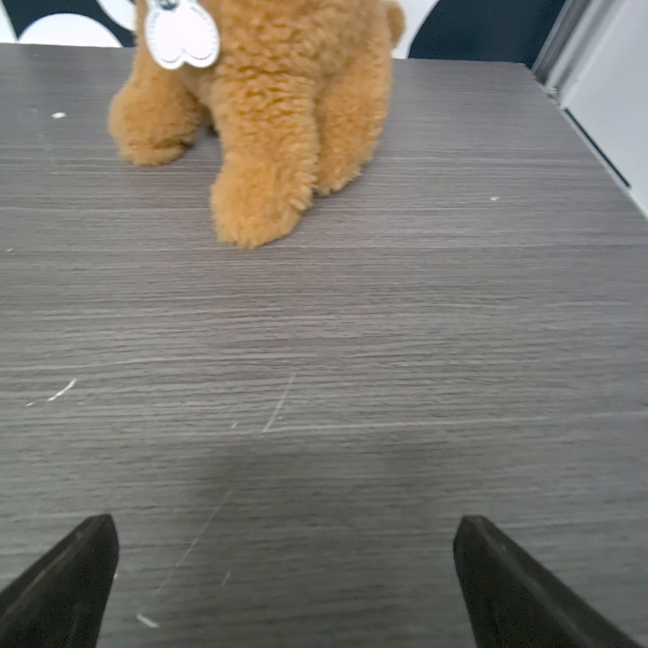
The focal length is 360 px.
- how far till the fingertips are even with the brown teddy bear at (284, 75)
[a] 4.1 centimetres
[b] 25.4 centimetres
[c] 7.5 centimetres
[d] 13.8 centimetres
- [d] 13.8 centimetres
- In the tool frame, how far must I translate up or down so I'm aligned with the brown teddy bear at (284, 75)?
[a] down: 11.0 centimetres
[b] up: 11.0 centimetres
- [b] up: 11.0 centimetres
